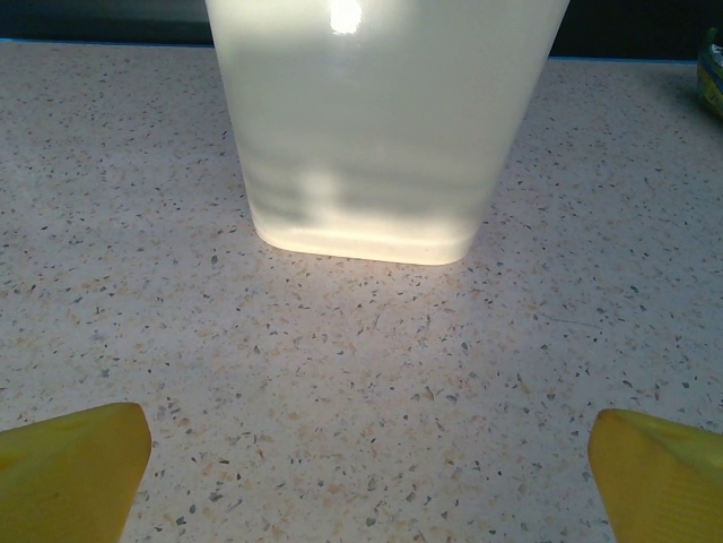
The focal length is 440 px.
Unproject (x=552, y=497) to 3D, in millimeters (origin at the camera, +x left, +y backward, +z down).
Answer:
(-68, -154, 80)

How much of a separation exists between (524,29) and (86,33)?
419 mm

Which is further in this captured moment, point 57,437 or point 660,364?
point 660,364

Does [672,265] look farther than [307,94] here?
Yes

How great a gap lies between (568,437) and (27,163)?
32.2 cm

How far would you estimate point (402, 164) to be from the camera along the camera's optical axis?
0.587 ft

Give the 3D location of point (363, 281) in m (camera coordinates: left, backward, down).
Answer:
(-0.001, -0.215, 0.005)

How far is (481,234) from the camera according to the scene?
24.1 centimetres

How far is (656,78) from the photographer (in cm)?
38.4

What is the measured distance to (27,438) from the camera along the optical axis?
7.2cm

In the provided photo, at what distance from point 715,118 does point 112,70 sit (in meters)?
0.476

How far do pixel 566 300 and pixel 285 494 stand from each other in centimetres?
15.5

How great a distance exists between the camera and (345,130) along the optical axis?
0.169 m

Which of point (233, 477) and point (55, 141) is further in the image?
point (55, 141)

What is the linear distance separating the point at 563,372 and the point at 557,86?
27.5cm

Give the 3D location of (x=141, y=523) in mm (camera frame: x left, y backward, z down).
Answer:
(72, -142, 83)

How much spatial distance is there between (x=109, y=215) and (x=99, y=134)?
8.5 centimetres

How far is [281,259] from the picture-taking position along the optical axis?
0.725 feet

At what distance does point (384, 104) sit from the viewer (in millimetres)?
159

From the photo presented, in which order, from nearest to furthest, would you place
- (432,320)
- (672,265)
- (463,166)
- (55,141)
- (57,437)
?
1. (57,437)
2. (463,166)
3. (432,320)
4. (672,265)
5. (55,141)

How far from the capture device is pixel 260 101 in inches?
6.41

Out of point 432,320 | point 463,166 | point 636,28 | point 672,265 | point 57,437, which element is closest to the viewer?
point 57,437

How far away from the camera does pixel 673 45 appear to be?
0.440m
